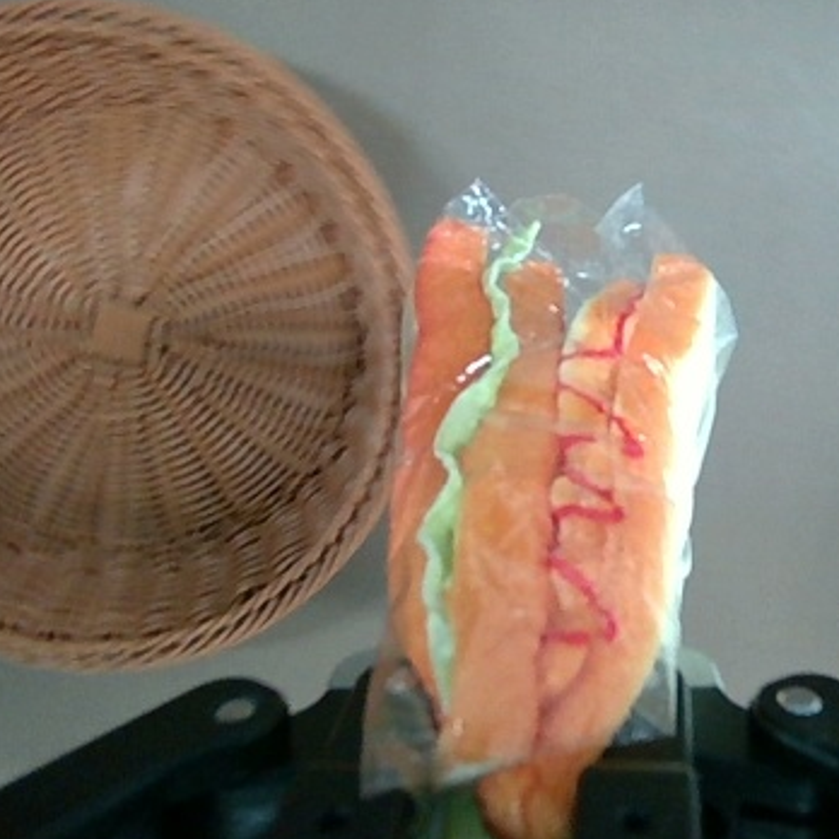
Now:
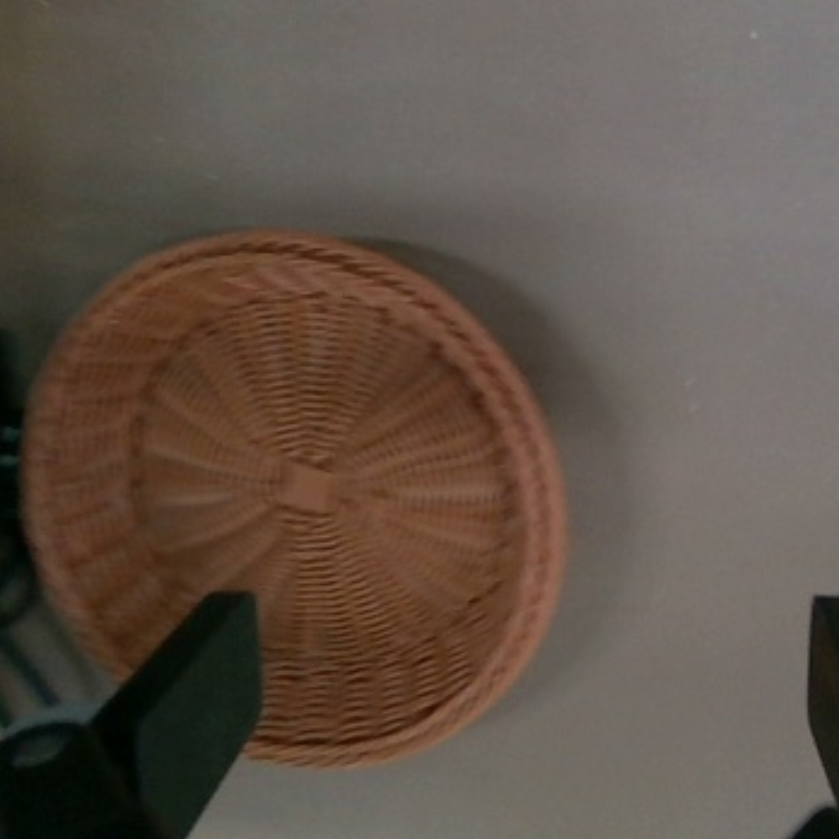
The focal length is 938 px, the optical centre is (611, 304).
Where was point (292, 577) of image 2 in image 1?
[92, 445]
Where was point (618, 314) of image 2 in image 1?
[491, 142]
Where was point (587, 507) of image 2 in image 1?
hidden
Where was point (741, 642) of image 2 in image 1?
hidden
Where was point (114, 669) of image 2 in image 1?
out of view
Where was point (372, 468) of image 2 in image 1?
[197, 310]
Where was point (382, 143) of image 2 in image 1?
out of view
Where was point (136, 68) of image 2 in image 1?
out of view
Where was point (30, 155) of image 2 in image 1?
out of view
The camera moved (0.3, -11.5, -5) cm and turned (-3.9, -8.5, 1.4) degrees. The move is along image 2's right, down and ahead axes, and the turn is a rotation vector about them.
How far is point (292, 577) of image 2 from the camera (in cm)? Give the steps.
Match in image 1: (92, 445)
Lens distortion: small
Corrected for the turn = (92, 445) rotated by (3.9, 8.5, -1.4) degrees = (267, 383)
Shift in y = 383 - 577 = -194 px
Pixels from centre = 383 - 304 = 79 px
Depth = (focal length * move down - pixels from centre * move ahead) / shift = (938 * (-11.5) - 79 * (-5)) / (-194) = (-10787 - (-395)) / (-194) = -10392 / (-194) = 53.6 cm
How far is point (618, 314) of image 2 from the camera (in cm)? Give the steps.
Match in image 1: (491, 142)
Lens distortion: small
Corrected for the turn = (491, 142) rotated by (3.9, 8.5, -1.4) degrees = (625, 78)
Shift in y = 78 - 314 = -236 px
Pixels from centre = 78 - 304 = -226 px
Depth = (focal length * move down - pixels from centre * move ahead) / shift = (938 * (-11.5) - (-226) * (-5)) / (-236) = (-10787 - 1130) / (-236) = -11917 / (-236) = 50.5 cm
